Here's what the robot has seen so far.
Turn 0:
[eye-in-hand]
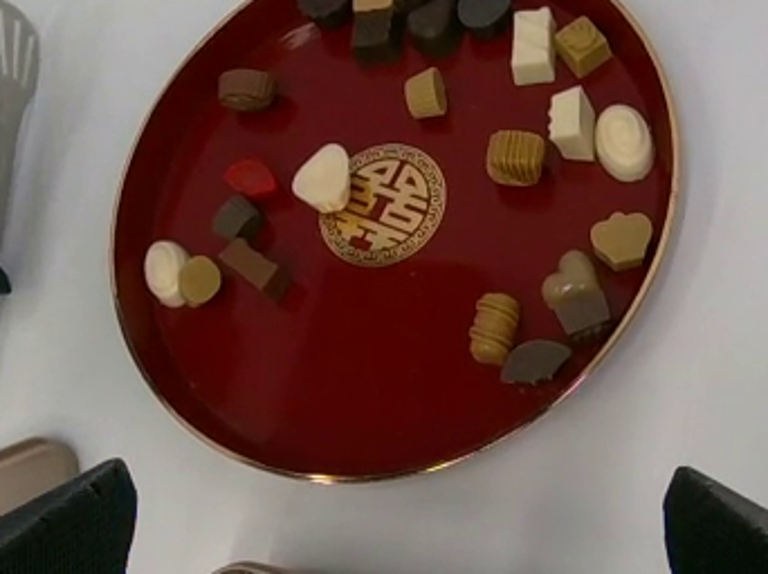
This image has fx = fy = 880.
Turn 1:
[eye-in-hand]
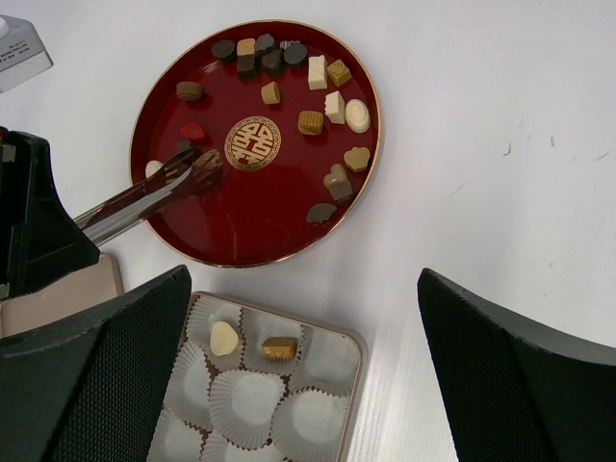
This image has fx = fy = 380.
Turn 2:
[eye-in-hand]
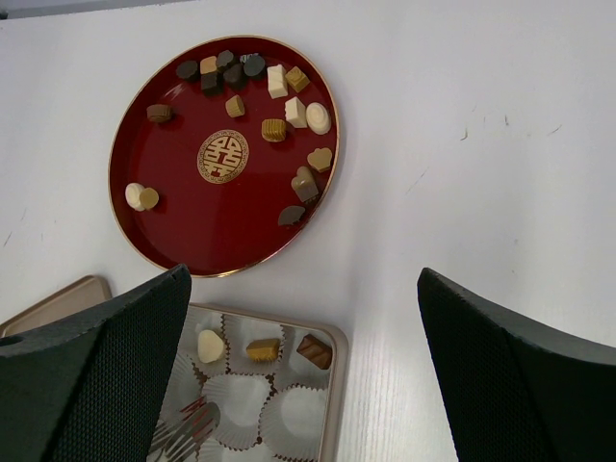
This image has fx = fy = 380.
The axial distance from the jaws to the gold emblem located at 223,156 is 28.3 cm.
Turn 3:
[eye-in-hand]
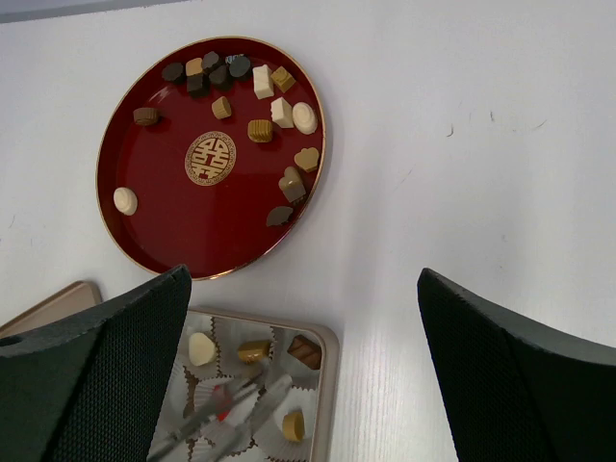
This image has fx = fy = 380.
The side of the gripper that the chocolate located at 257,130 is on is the left.
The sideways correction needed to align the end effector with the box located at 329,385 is 2.2 cm to the right.
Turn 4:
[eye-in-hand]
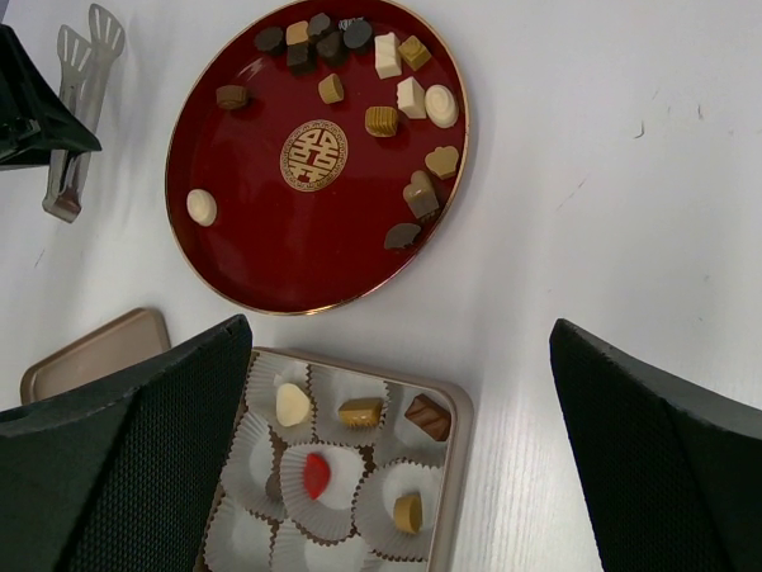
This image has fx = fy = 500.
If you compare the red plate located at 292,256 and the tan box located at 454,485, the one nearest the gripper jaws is the tan box.
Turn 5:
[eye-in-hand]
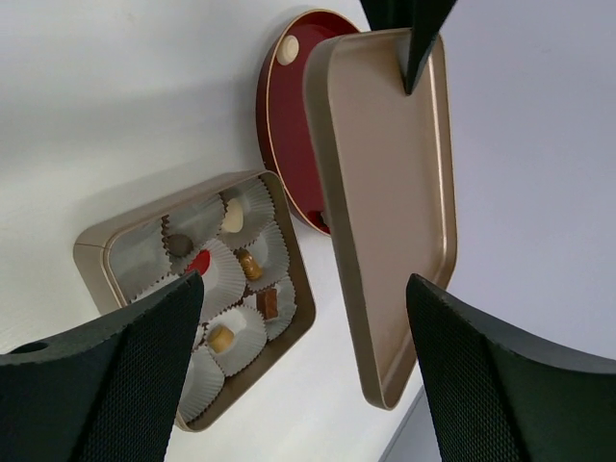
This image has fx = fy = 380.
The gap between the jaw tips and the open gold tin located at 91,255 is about 18.8 cm.
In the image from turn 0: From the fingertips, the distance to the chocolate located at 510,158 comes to 29.9 cm.
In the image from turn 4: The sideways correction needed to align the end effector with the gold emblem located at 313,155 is 8.5 cm to the left.
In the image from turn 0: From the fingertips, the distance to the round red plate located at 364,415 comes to 27.5 cm.
